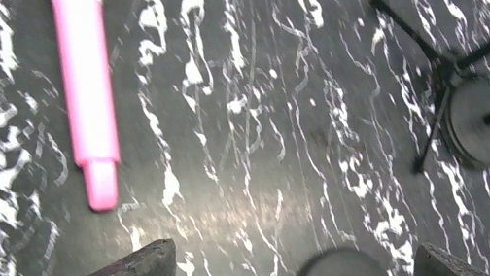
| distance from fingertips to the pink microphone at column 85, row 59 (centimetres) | 27 |
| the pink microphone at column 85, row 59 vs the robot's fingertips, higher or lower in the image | higher |
